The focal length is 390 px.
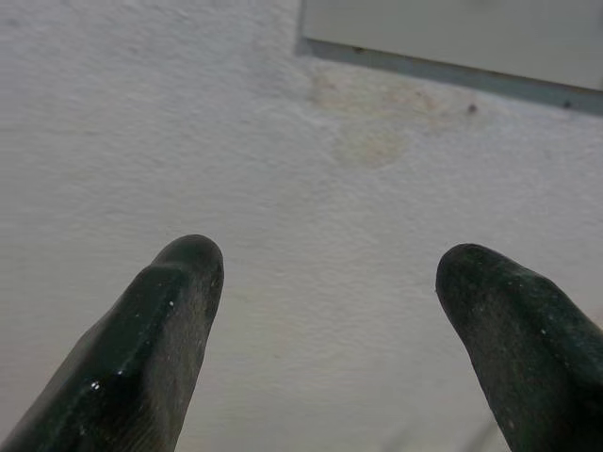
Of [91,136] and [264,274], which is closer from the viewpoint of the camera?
[91,136]

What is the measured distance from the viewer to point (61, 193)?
17.4 centimetres

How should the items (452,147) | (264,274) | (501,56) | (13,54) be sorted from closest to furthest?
(13,54) → (501,56) → (452,147) → (264,274)

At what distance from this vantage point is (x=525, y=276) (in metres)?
0.078

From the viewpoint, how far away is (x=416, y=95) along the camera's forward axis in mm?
172

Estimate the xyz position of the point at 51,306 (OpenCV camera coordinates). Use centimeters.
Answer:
(-13.9, 4.6, 20.8)

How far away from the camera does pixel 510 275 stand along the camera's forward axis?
0.079 meters

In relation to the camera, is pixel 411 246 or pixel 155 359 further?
pixel 411 246

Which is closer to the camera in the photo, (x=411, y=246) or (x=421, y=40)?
(x=421, y=40)

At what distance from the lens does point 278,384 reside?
272mm

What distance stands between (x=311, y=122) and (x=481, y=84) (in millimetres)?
79

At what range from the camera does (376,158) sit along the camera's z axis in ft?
0.612

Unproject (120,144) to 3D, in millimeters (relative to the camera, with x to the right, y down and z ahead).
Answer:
(-81, -34, 166)

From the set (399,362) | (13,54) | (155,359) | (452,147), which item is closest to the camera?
(155,359)

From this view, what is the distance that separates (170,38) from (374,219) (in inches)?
5.02

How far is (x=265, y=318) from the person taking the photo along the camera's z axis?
23.5cm

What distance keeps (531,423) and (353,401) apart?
0.828 feet

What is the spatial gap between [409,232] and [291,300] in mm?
80

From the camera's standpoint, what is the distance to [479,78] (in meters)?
0.172

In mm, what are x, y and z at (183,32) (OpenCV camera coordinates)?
(-47, -73, 147)

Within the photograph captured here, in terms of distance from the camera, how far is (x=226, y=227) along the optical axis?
0.196 m

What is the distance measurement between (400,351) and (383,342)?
0.70 inches

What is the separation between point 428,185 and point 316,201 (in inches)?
2.32
